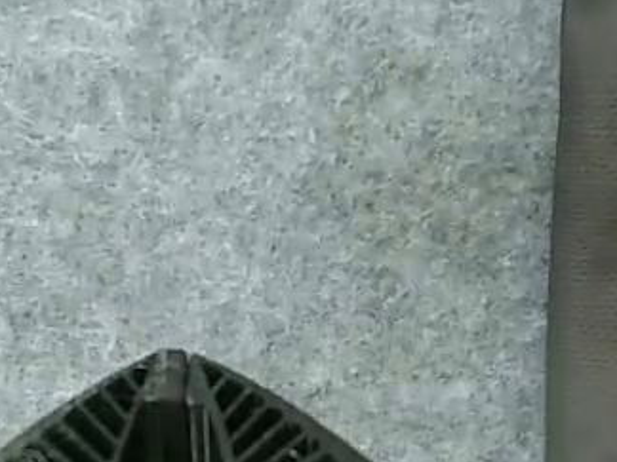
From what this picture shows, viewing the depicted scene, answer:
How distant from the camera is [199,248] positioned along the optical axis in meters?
0.176

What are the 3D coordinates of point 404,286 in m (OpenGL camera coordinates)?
(0.019, -0.011, -0.178)

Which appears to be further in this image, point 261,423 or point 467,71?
point 467,71

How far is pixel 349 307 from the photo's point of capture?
0.178 metres

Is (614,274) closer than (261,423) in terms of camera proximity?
No

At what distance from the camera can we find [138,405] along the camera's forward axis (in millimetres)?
114

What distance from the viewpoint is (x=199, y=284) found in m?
0.177

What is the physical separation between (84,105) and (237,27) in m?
0.035

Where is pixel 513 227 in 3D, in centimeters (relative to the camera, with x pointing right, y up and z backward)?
(4.0, 0.1, -17.6)

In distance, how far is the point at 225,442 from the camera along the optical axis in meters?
0.107

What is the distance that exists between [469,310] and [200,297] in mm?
54

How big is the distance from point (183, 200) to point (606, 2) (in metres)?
0.089

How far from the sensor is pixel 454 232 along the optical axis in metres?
0.176

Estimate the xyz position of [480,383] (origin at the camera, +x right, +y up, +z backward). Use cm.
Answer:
(3.4, -3.1, -18.1)

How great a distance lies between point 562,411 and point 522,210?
42 millimetres

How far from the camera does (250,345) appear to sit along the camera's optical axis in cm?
17.9

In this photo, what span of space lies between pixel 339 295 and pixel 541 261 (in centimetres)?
4.0

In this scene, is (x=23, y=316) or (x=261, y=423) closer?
(x=261, y=423)

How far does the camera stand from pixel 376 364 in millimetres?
180

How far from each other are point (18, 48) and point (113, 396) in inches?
3.39

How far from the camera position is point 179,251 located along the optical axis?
17.6 cm
